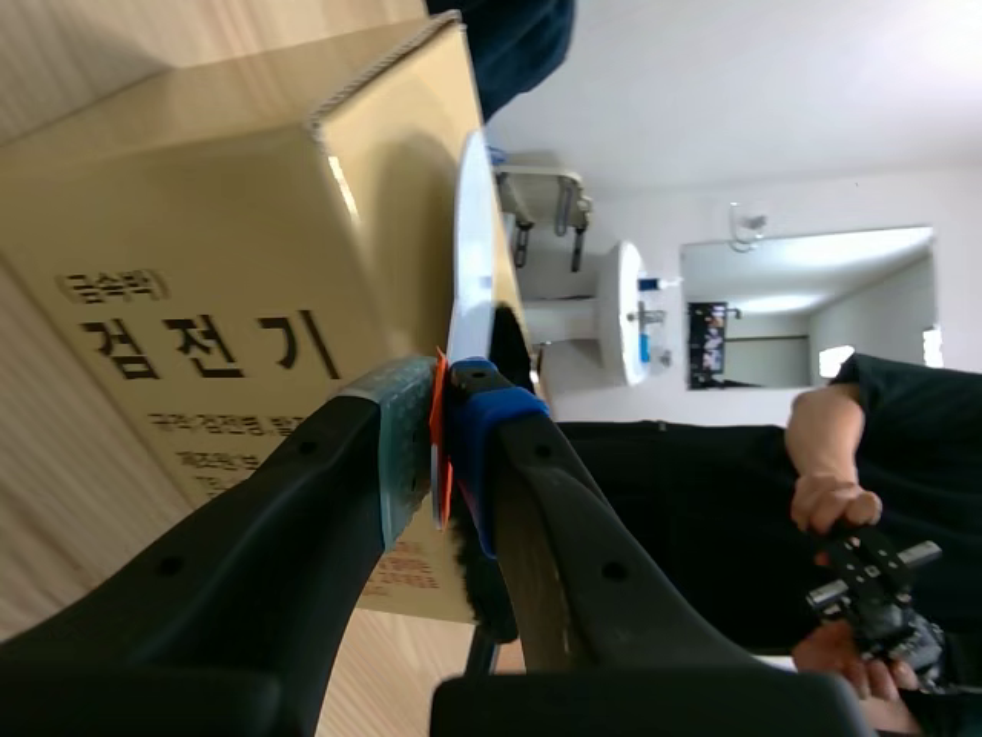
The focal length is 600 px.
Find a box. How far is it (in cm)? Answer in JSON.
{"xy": [230, 231], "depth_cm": 12.3}
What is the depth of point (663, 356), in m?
2.543
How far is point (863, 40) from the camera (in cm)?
143.3
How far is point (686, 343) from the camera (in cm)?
257.5
